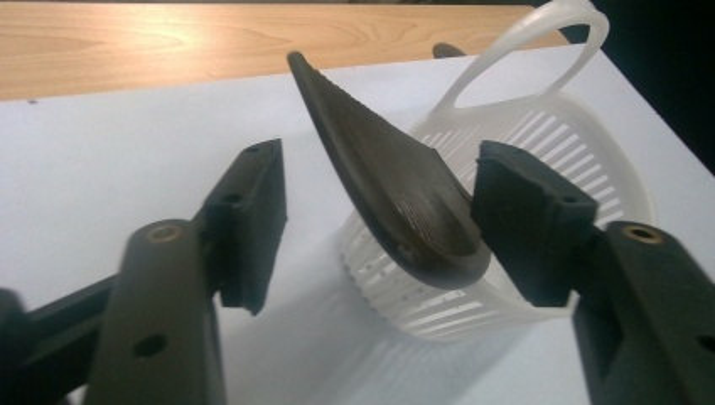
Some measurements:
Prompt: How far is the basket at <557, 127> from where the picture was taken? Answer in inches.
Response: Around 8.0 in.

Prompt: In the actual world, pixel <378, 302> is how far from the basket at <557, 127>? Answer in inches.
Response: Approximately 5.5 in.

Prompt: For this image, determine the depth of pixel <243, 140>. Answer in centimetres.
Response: Roughly 22.0 cm from the viewpoint.

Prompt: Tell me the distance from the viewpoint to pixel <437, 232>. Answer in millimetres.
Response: Close to 78 mm.

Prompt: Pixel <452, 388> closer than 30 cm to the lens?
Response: yes

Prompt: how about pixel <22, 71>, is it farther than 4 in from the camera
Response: yes

